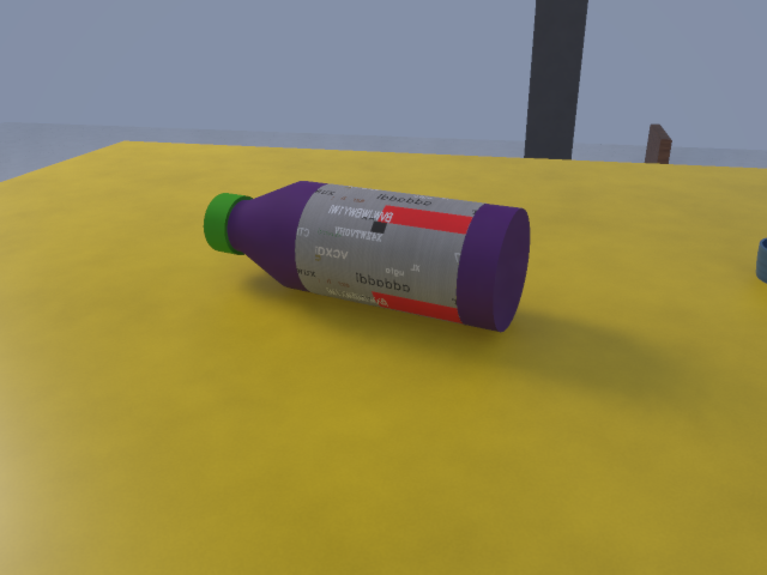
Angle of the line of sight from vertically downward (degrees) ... 66
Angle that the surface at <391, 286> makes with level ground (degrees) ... 78
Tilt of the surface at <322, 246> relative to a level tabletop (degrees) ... 74
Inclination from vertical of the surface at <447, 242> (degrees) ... 38
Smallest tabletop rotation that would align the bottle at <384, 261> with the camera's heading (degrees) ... 63
